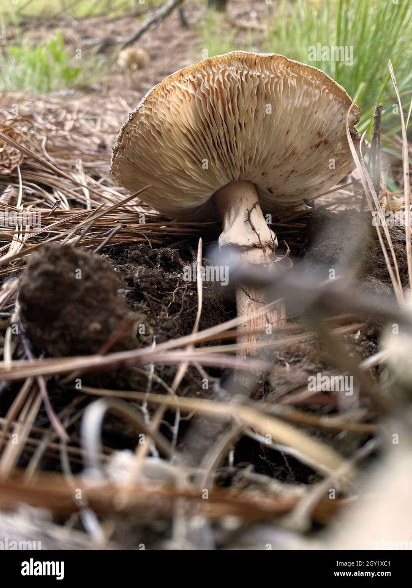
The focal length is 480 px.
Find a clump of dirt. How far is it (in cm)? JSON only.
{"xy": [73, 302], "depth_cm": 12.4}
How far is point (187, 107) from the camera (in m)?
0.163
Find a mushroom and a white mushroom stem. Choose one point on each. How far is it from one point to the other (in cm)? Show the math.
Mushroom: pixel (238, 152), depth ≈ 17.5 cm
White mushroom stem: pixel (252, 252), depth ≈ 18.3 cm
Offset across the image ≈ 3.6 cm
Depth offset = 18.3 - 17.5 = 0.8 cm
Distance = sqrt(offset across the image^2 + depth offset^2) = sqrt(3.6^2 + 0.8^2) = 3.7 cm
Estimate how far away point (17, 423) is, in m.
0.118
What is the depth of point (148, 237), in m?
0.196
